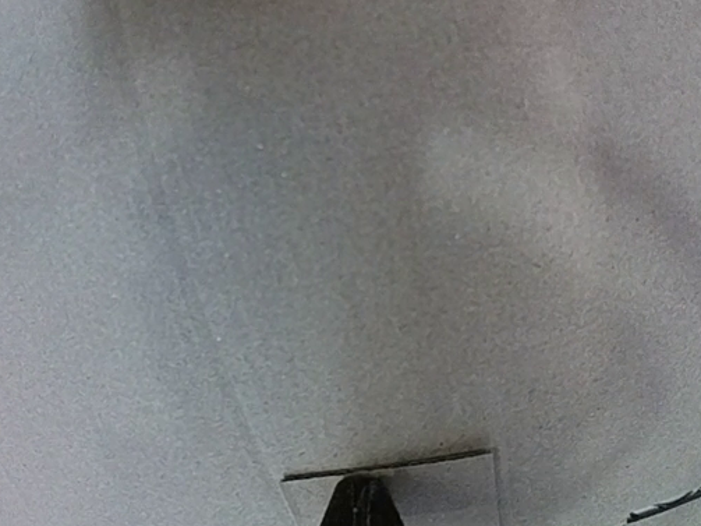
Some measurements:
Question: what is distance between the spot at pixel (x=363, y=402) and the spot at pixel (x=80, y=3)
(Unit: cm) No need to be exact.
Answer: 9 cm

Question: Could you tell me how far apart the spot at pixel (x=226, y=491) and the spot at pixel (x=452, y=9) really are (cm)? No need to be exact.
Answer: 11 cm

Question: Can you tell me which is farther away, the spot at pixel (x=452, y=9) or the spot at pixel (x=226, y=491)?
Answer: The spot at pixel (x=226, y=491)

Question: From this vantage point, how far off is the spot at pixel (x=576, y=325) (cm)? No need to be exact.
Answer: 8 cm

